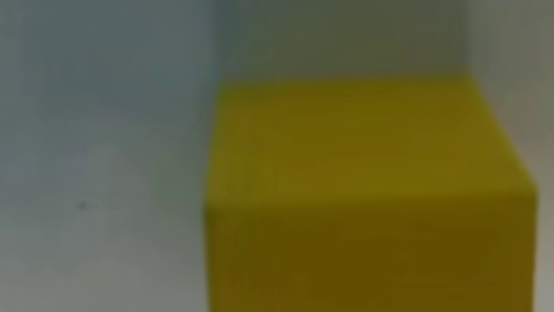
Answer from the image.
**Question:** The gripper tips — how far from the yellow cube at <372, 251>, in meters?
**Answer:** roughly 0.011 meters

